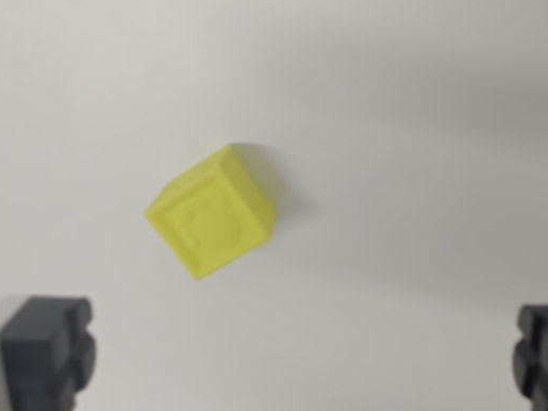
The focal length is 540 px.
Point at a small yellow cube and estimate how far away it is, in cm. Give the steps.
Position in the image: (212, 214)
Opposite edges: (169, 246), (256, 184)
Size in pixels = sqrt((256 - 169)**2 + (246 - 184)**2) = 107 px
Real size ~ 6.6 cm
Depth = focal length * real size / size in pixels = 540 * 6.6 / 107 = 33.3 cm
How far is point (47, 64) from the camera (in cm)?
33.5
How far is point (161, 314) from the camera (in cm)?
38.6
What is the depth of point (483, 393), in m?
0.406
